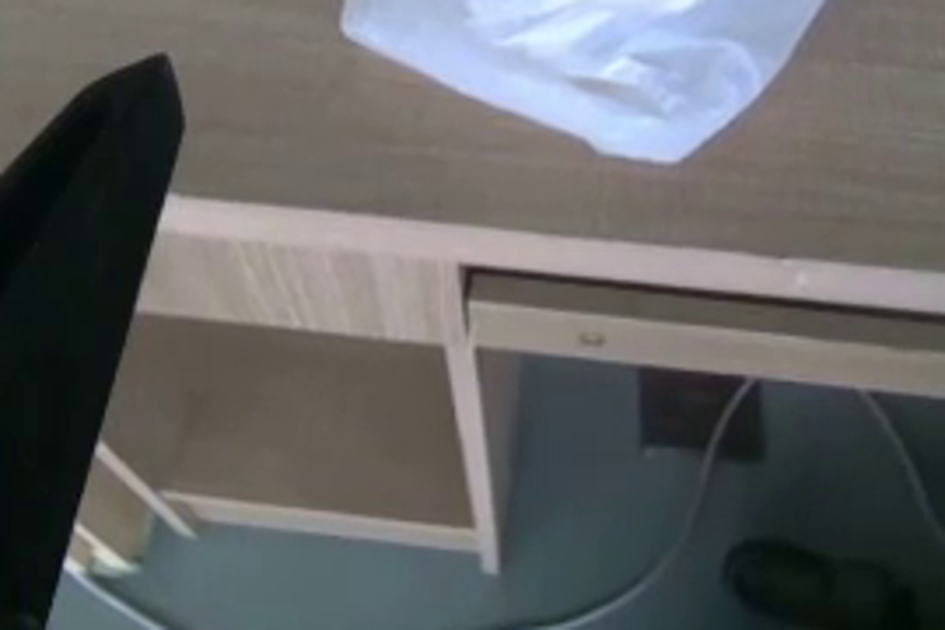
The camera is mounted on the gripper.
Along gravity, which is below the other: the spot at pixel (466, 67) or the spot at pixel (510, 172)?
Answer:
spot at pixel (510, 172)
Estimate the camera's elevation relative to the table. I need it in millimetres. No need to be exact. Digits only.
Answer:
347
